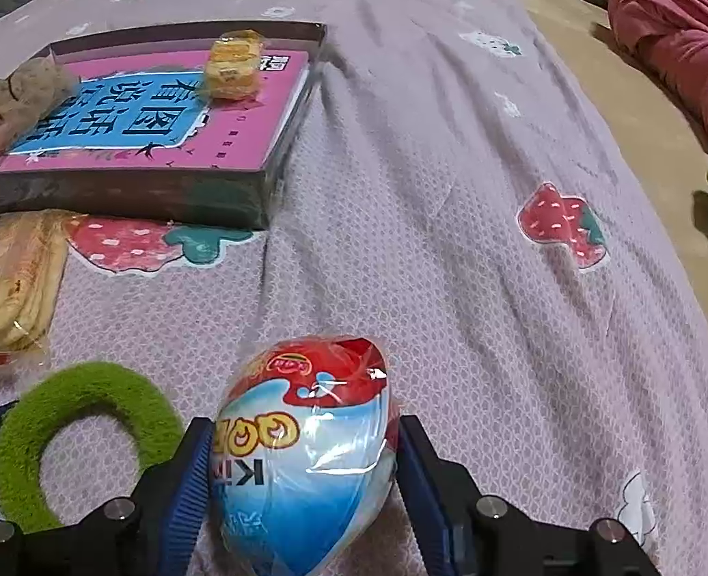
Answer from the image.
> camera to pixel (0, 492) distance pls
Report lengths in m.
0.089 m
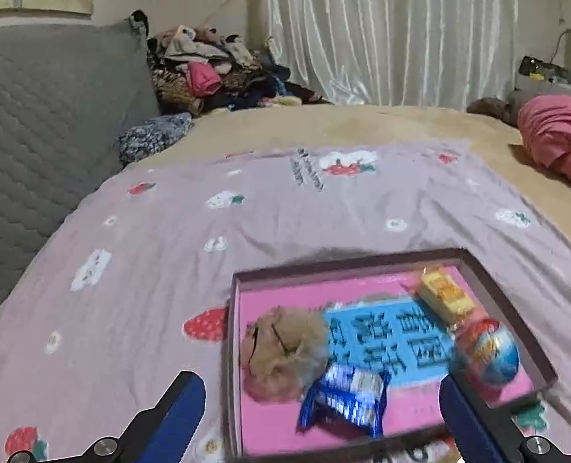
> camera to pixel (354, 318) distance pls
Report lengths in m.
0.361 m
